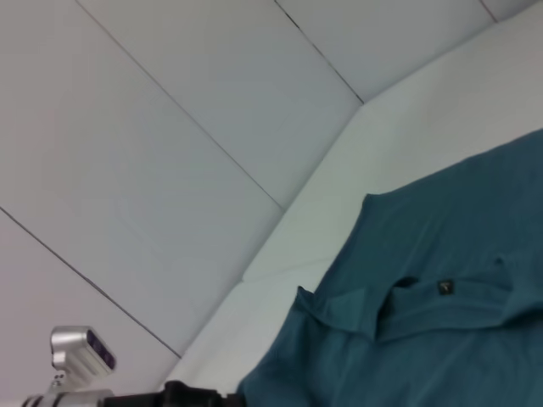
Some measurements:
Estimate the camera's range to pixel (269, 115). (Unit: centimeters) Maybe 117.2 centimeters.
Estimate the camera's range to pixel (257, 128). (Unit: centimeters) Maybe 114.8 centimeters.
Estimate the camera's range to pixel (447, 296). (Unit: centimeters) Maybe 47.9 centimeters.
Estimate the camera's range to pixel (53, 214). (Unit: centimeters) Maybe 89.2 centimeters.
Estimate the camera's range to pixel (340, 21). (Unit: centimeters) Maybe 118.4 centimeters.
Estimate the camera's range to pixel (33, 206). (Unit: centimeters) Maybe 87.9 centimeters.
